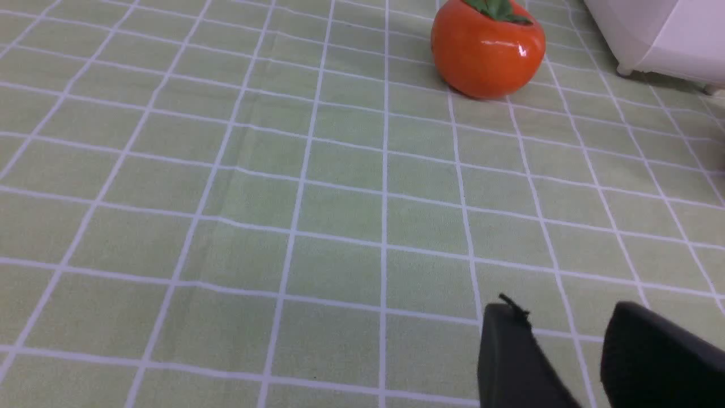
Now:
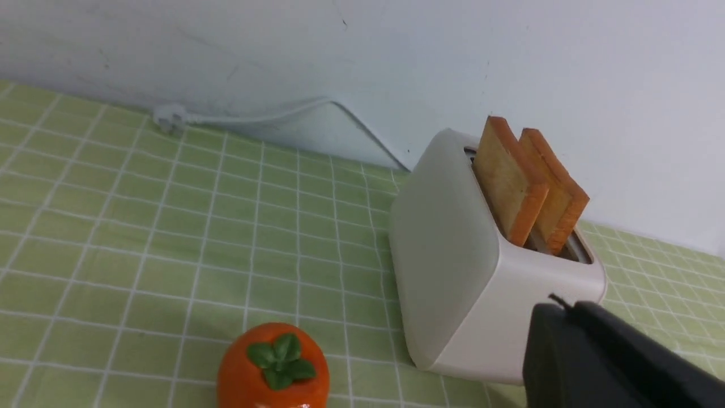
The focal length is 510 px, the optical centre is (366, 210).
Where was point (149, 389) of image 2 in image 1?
[366, 58]
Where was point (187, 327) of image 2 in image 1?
[388, 26]
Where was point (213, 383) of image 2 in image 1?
[421, 61]
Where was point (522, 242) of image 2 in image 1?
out of view
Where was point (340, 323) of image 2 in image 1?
hidden
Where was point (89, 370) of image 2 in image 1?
[311, 41]
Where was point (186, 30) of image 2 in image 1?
out of view
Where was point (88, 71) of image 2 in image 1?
out of view
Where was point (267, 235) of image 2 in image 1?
out of view
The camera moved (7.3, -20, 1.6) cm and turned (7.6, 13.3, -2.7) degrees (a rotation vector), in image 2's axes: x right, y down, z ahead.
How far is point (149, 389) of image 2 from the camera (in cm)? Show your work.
Match in image 1: (366, 58)
Lens distortion: small
Corrected for the turn = (366, 58) rotated by (-7.6, -13.3, 2.7) degrees = (253, 124)
Shift in y = 124 − 389 = -265 px
Pixels from centre = 124 − 210 = -86 px
Depth = (focal length × move down − pixels from centre × move ahead) ÷ shift = (510 × (-20) − (-86) × 1.6) ÷ (-265) = (-10200 − (-137.6)) ÷ (-265) = -10062.4 ÷ (-265) = 38.0 cm
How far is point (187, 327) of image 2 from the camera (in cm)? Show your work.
Match in image 1: (388, 26)
Lens distortion: small
Corrected for the turn = (388, 26) rotated by (-7.6, -13.3, 2.7) degrees = (277, 96)
Shift in y = 96 − 327 = -231 px
Pixels from centre = 96 − 210 = -114 px
Depth = (focal length × move down − pixels from centre × move ahead) ÷ shift = (510 × (-20) − (-114) × 1.6) ÷ (-231) = (-10200 − (-182.4)) ÷ (-231) = -10017.6 ÷ (-231) = 43.4 cm
